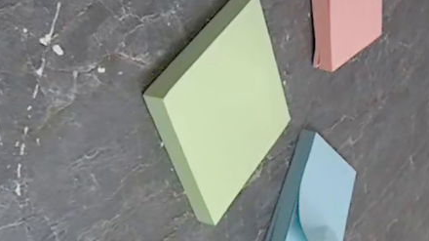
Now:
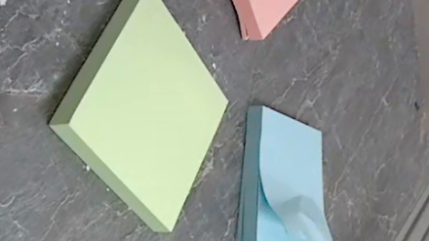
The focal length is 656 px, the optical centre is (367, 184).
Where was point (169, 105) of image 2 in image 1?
[242, 107]
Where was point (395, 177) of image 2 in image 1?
[402, 234]
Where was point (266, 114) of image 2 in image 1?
[316, 141]
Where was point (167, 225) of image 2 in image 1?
[212, 218]
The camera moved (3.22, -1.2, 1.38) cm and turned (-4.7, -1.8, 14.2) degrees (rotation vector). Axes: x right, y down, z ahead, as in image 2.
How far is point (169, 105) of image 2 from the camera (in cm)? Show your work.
Match in image 1: (242, 107)
Lens distortion: small, but non-square pixels can throw off triangulation
Depth by eye ≈ 30.4 cm
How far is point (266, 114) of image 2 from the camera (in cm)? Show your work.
Match in image 1: (316, 141)
Lens distortion: small, but non-square pixels can throw off triangulation
Depth by eye ≈ 38.4 cm
